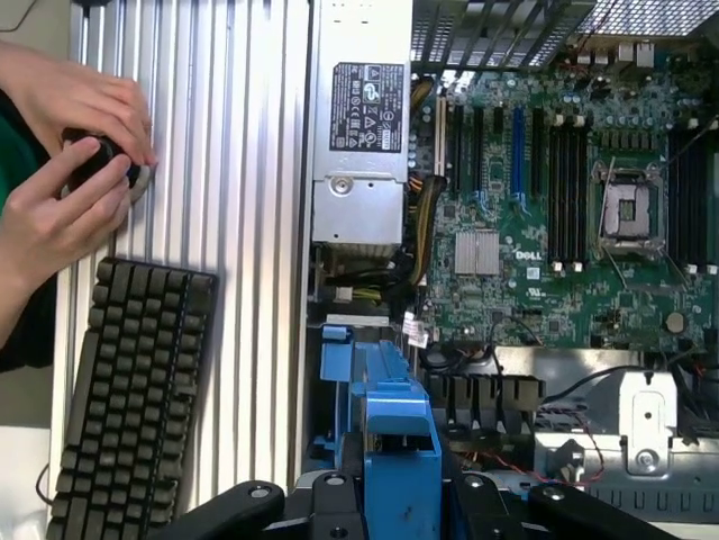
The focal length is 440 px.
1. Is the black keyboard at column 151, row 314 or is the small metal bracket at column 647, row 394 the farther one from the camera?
the black keyboard
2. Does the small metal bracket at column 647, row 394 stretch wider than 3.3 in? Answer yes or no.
no
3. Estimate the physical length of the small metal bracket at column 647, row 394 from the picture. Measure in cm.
8.4 cm
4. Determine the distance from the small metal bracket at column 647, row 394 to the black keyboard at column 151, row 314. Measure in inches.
17.9 in
